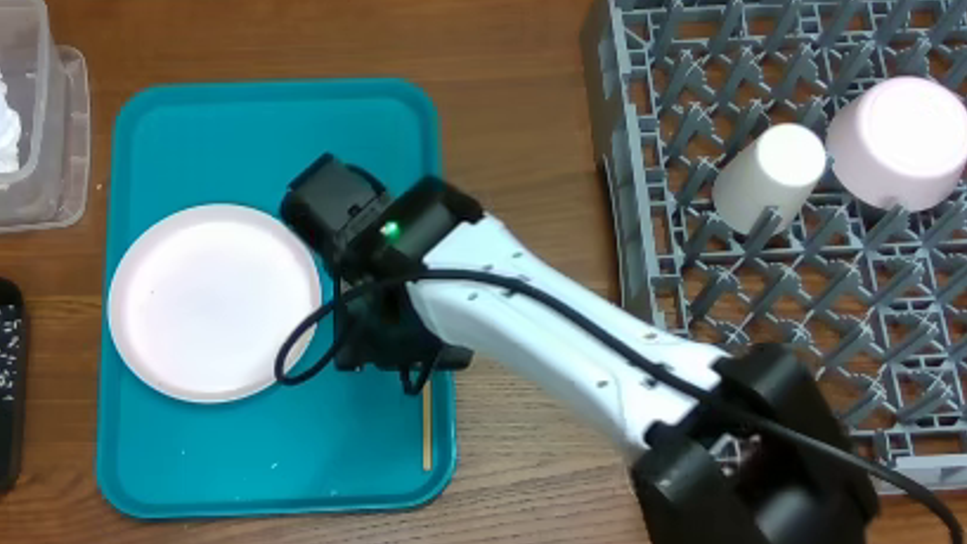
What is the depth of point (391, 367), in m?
0.80
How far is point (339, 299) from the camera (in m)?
0.80
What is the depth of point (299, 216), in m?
0.71
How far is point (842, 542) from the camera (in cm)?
51.0
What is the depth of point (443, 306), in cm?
58.6
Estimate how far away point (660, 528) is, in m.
0.50
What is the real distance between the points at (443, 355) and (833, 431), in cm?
33.5
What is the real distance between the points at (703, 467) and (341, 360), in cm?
36.1
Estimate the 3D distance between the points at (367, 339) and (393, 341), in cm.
4.5
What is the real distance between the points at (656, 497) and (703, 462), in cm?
2.6
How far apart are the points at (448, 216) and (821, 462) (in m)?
0.24
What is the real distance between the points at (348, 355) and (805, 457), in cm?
36.8
